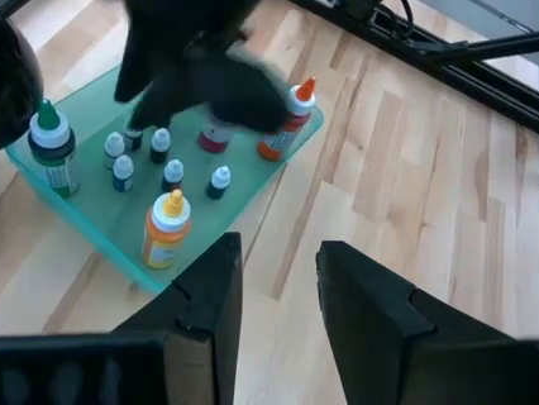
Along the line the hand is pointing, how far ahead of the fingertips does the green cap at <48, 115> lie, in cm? Around 20.0 cm forward.
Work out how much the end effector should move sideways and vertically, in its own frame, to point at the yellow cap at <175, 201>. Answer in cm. It's 6.3 cm to the left and 5.9 cm down in the gripper's frame.
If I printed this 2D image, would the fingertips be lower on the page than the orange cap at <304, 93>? Yep.
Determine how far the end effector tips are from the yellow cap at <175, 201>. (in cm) Something like 19.5 cm.
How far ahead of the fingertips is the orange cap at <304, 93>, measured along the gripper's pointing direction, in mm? 298 mm or so.
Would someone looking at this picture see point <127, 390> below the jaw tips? Yep.
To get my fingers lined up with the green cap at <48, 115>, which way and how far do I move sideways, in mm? It comes to 157 mm to the left.
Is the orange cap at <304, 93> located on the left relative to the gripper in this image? Nope
